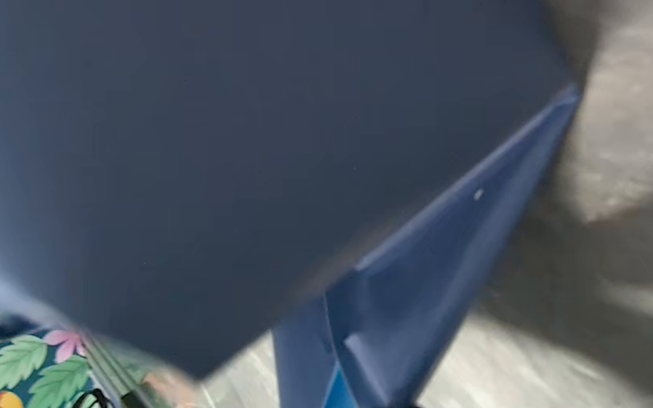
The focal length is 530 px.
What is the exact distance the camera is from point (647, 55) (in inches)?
2.63

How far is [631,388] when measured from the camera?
90mm

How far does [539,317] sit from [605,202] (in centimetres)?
2.9

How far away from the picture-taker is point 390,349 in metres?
0.095

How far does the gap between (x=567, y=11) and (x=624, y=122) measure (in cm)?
1.8

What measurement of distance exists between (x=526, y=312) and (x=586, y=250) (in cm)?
2.1

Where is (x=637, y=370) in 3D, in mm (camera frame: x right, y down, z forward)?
(53, 26, 87)

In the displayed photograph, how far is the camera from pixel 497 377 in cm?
11.8

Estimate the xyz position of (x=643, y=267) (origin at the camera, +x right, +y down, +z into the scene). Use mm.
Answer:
(50, 9, 79)

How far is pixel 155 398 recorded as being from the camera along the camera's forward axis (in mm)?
454

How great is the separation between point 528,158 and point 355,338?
1.74 inches

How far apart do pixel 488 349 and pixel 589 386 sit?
0.023 m

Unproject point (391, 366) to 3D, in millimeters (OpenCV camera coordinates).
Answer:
(12, 25, 94)

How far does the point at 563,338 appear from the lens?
0.321 ft

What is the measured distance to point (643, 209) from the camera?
7.6cm

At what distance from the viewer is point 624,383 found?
0.091 m

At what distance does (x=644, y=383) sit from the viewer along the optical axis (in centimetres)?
8.7
